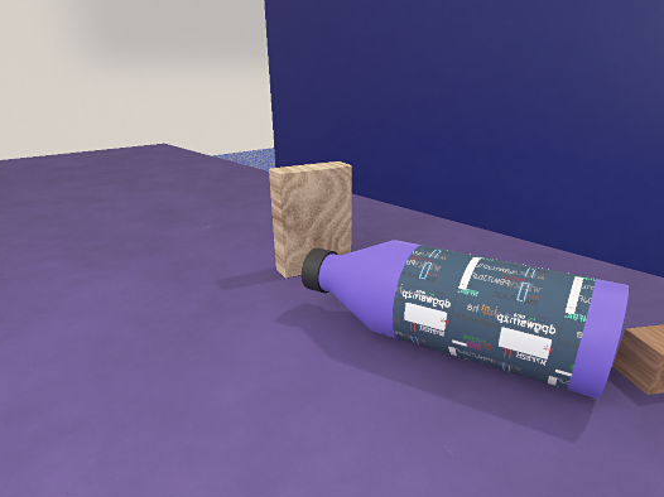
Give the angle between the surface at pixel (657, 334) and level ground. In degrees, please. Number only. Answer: 0
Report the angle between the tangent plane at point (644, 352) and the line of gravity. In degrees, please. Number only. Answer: 1
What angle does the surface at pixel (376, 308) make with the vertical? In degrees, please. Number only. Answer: 0
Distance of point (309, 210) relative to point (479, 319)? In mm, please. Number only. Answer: 179
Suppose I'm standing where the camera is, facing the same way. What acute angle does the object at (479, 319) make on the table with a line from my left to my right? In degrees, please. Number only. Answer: 32
